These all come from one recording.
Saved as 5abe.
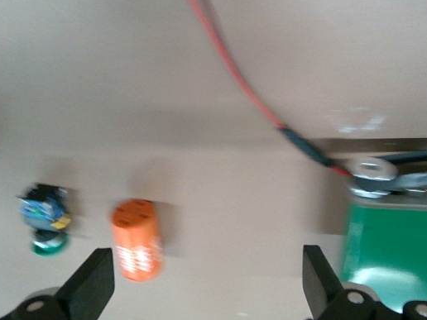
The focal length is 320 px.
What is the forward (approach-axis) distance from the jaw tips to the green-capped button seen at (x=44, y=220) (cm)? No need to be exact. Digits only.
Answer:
17
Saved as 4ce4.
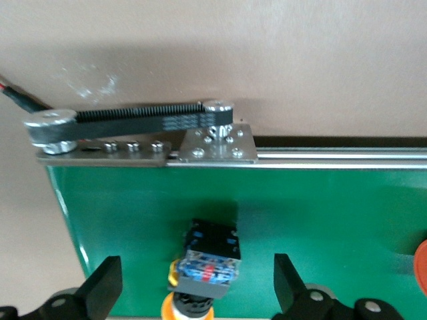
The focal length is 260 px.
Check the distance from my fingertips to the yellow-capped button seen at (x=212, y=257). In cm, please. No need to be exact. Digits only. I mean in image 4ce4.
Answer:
1
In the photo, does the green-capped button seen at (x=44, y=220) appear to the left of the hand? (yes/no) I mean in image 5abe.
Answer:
yes
